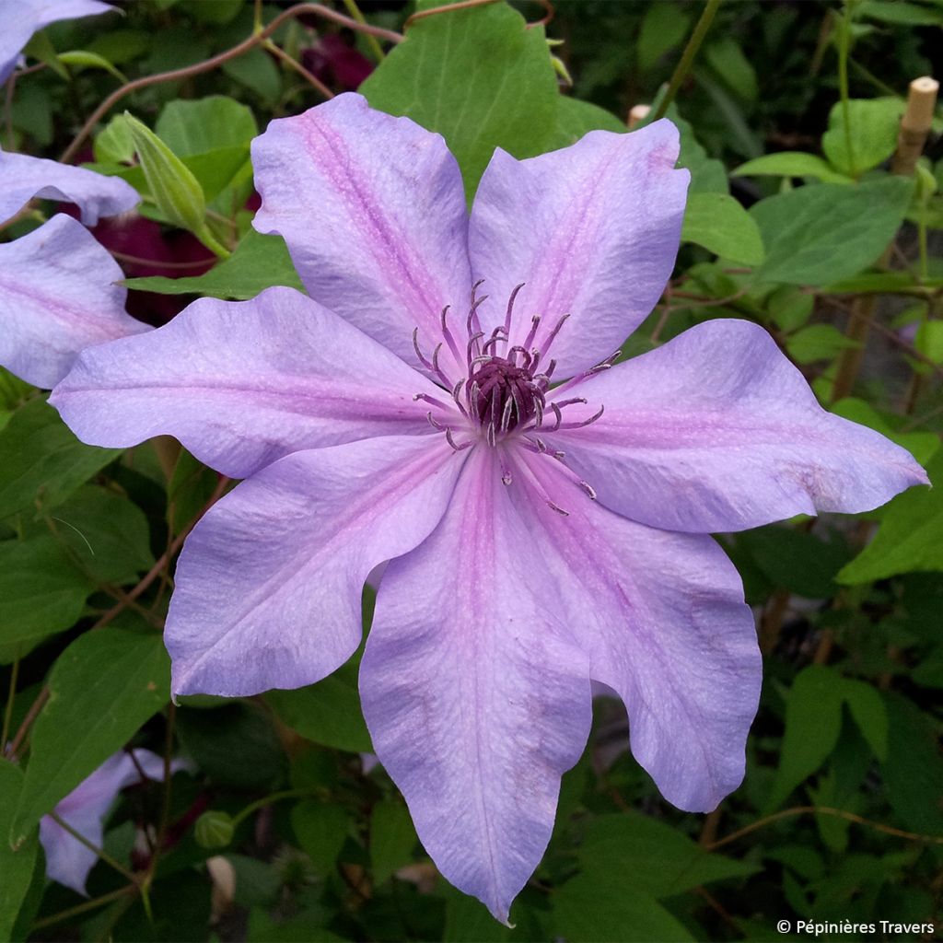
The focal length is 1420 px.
Prompt: Camera distance of the green pointed bud @ (168, 180)? Tell me briefly.
Response: Approximately 29.4 cm.

Prompt: Guess how far the bamboo stake @ (914, 124) is from the lens. Tell me briefly.
Response: Close to 36.8 cm.

Prompt: Is distance camera to the pale purple flower @ (481, 471) smaller than 56 cm? Write 1 for yes and 0 for no.
Response: 1

Prompt: At what distance from the camera does the green leaf @ (89, 713) appear? Answer in a sentence.
Response: It's roughly 28.9 cm from the lens.

Prompt: I'd like the distance from the camera to the dark purple stamen cluster. Answer in a sentence.
Response: I'd estimate 25.7 cm.

Prompt: Please tell me the depth of the flower petal @ (473, 691) as seen from the camera. Answer in a sentence.
Response: It's about 23.8 cm away.

Prompt: For this image, determine the depth of point (784, 503). Tell me briefly.
Response: Close to 24.5 cm.

Prompt: Point (5, 342): less than 30 cm from camera? Write 1 for yes and 0 for no.
Response: 1

